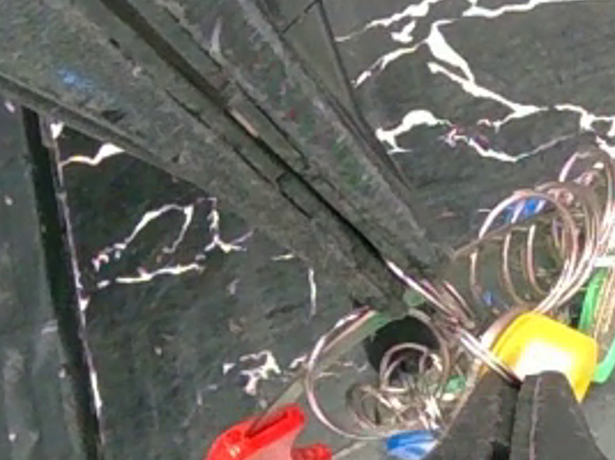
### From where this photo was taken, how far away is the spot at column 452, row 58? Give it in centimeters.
It's 30.7 centimeters away.

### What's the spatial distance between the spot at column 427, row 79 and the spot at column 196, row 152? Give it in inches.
About 7.7 inches apart.

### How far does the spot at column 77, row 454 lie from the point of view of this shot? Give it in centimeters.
The camera is 32.6 centimeters from the spot at column 77, row 454.

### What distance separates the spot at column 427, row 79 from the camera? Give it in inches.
I'd estimate 12.1 inches.

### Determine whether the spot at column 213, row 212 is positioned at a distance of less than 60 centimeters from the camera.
Yes.

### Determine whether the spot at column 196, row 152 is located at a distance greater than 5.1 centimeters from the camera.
Yes.

